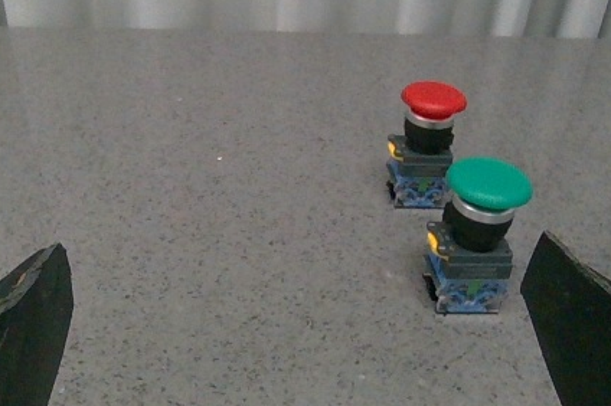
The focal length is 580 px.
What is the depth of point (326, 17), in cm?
67.1
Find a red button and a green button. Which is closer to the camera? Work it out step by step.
Red button: pixel (431, 100), depth ≈ 33.8 cm
Green button: pixel (489, 183), depth ≈ 26.1 cm
Comparison: 26.1 < 33.8
Closer to the camera: green button
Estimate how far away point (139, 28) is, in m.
0.671
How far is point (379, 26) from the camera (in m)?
0.679
